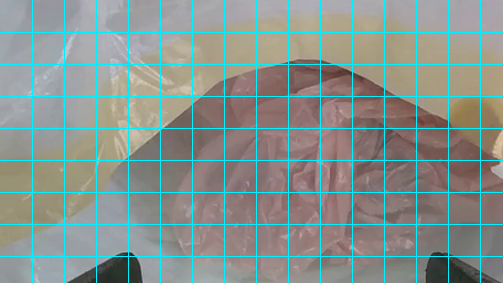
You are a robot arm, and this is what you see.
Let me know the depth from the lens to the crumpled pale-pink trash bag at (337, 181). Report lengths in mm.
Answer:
320 mm
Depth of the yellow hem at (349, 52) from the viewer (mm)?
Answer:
175 mm
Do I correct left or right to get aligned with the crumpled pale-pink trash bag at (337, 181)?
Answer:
Right
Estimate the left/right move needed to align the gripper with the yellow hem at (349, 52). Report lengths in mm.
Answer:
Right by 24 mm
